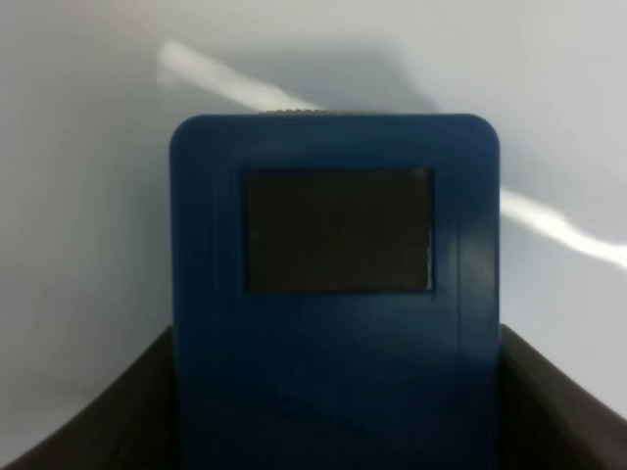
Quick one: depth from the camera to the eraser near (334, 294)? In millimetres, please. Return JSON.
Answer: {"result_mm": 94}
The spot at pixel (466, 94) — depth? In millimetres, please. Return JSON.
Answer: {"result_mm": 151}
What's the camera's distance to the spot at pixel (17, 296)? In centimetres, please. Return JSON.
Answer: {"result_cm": 14.4}
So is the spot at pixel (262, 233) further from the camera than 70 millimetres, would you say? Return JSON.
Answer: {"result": true}
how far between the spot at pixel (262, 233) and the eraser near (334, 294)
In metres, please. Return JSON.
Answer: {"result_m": 0.015}
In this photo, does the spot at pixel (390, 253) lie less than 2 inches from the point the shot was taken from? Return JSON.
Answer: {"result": false}
